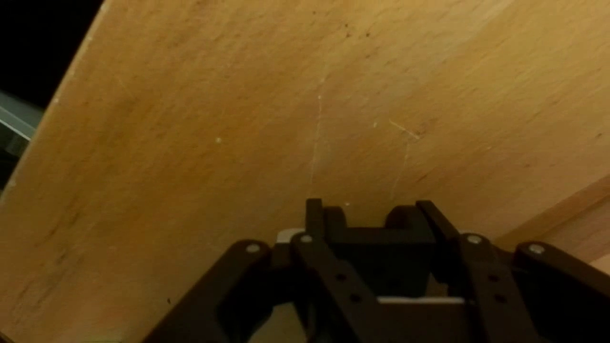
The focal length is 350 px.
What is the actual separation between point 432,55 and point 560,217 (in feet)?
0.366

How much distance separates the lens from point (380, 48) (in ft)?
0.465

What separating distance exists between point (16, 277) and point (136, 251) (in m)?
0.093

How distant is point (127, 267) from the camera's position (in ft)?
0.722

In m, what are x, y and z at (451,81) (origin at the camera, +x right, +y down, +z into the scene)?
(0.061, -0.039, 0.147)

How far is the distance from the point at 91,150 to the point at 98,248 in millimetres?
70

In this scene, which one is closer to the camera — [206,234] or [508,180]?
[508,180]

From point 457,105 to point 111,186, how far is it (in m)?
0.177

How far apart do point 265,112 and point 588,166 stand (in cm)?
15.2

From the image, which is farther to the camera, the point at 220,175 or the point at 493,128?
the point at 220,175

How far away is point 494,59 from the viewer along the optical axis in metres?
0.141

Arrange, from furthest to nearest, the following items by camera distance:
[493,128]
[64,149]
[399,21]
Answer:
1. [64,149]
2. [493,128]
3. [399,21]

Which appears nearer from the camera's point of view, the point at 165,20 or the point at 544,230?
the point at 165,20

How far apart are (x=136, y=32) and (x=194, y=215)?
0.316ft

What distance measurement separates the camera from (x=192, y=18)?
140 mm

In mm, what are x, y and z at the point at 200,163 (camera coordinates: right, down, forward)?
(-53, -5, 176)

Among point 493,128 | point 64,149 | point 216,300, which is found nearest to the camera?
point 216,300

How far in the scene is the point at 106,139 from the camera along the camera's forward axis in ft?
0.567

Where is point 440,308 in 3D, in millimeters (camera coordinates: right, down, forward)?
(36, 36, 93)

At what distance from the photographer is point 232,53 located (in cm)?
14.7

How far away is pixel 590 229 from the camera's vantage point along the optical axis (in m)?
0.181

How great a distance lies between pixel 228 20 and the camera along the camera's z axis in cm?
14.0

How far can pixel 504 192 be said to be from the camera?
6.82 inches
